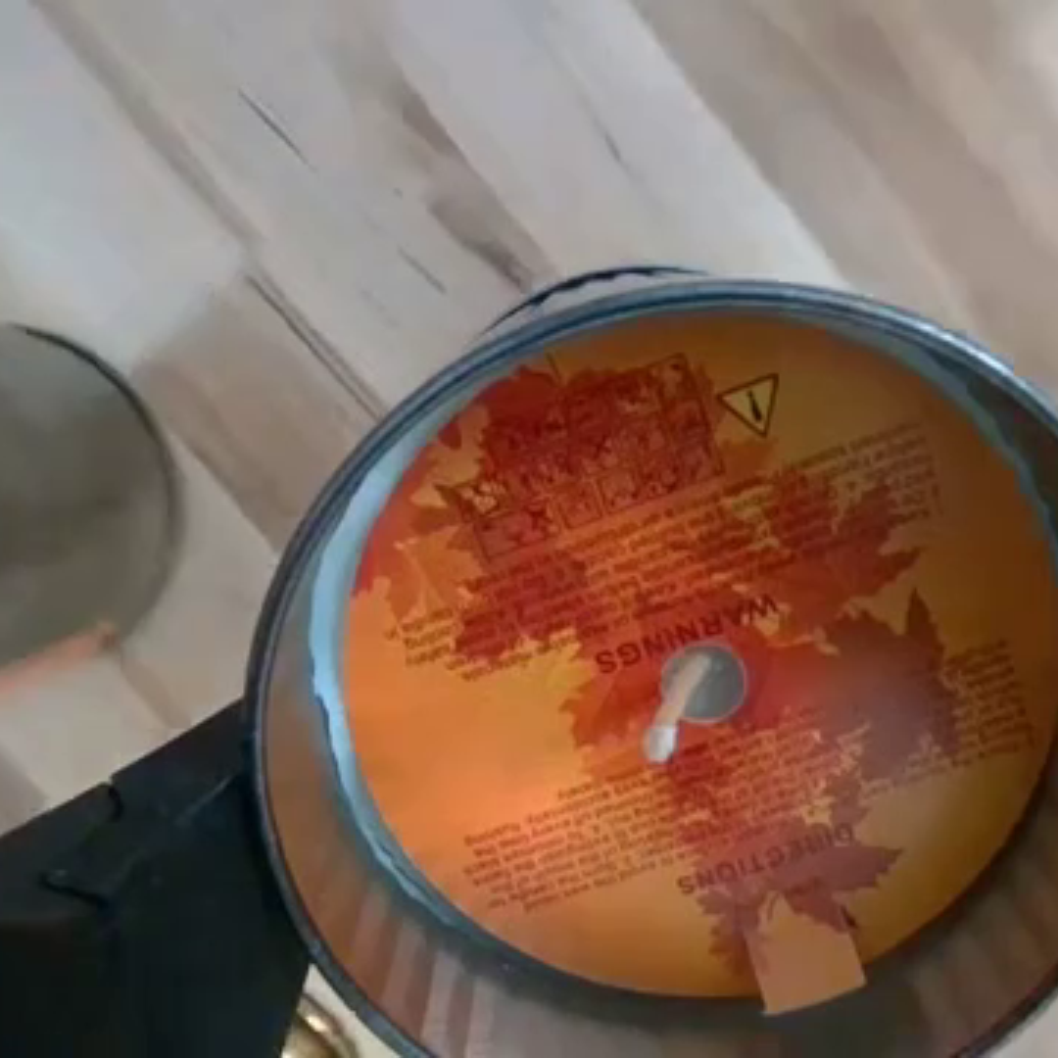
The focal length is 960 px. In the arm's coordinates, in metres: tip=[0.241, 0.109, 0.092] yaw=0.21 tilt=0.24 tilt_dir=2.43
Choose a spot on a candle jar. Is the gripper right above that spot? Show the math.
Candle jar: pixel (712, 706)
Going straight down, the gripper lands at: (703, 692)
Error right in the picture ≈ 0.002 m
Error up in the picture ≈ 0.005 m
Picture right, in the arm's axes = (cos(yaw), sin(yaw)) = (cos(0.21), sin(0.21)) = (0.978, 0.208)
Picture up, in the arm's axes = (-sin(yaw), cos(yaw)) = (-0.208, 0.978)
Move = error right × picture right + error up × picture up = 0.002 × (0.978, 0.208) + 0.005 × (-0.208, 0.978) = (0.001, 0.005) m
Target = tip + move = (0.241, 0.109) + (0.001, 0.005) = (0.242, 0.114) m
Distance to move = √(0.001² + 0.005²) = 0.005 m
Lined up (within 0.02 m)? 0.005 < 0.02, so yes
